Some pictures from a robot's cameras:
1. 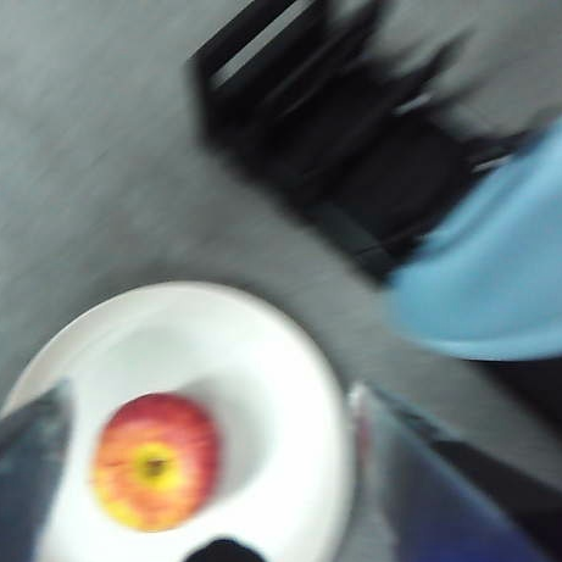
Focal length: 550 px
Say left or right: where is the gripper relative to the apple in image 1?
right
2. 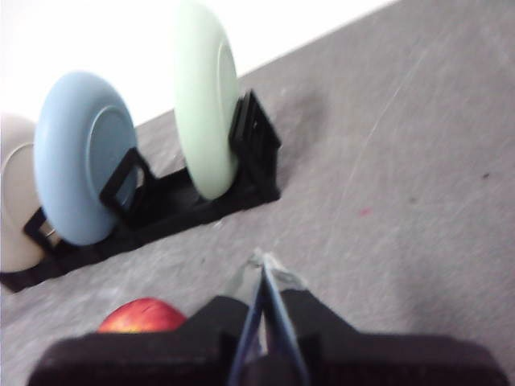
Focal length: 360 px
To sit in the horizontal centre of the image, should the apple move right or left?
right
